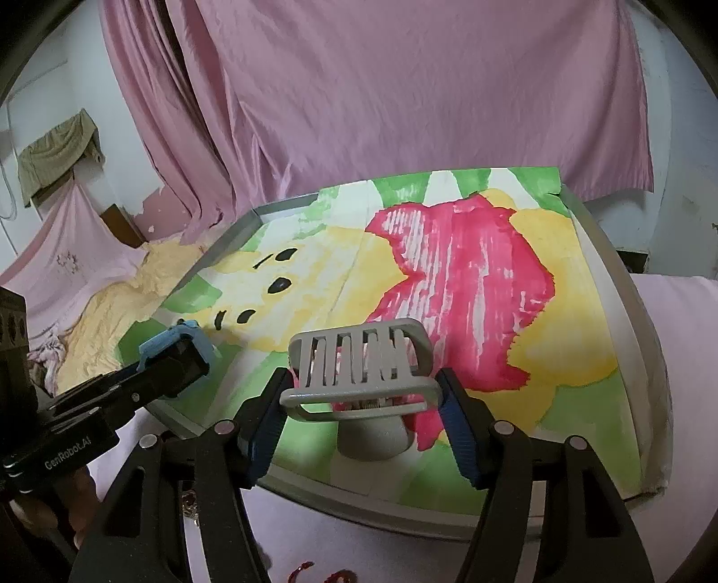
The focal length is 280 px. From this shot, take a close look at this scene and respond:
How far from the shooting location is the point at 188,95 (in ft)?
2.595

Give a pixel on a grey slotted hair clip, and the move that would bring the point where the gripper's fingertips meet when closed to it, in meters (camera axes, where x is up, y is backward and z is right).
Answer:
(359, 363), offset (0.016, 0.038, -0.002)

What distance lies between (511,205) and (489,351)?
0.445ft

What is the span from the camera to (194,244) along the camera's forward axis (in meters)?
1.322

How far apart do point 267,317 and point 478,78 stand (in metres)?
0.820

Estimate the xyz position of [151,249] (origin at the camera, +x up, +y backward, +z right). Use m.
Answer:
(0.393, -1.584, -1.550)

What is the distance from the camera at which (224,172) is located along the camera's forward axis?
111.7 centimetres

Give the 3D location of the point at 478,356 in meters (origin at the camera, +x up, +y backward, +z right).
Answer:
(-0.028, -0.133, 0.061)

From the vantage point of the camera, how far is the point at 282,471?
11.2 centimetres

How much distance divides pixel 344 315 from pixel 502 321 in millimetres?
100

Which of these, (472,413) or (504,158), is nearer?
(472,413)

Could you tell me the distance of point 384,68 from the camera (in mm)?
572

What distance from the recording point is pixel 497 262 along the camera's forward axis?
0.176 metres

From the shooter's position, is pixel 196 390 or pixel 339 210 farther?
pixel 339 210

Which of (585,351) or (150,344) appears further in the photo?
(150,344)

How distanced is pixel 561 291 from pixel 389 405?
0.426 feet

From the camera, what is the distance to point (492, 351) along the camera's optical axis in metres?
0.132

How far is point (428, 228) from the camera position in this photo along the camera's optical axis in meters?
0.218
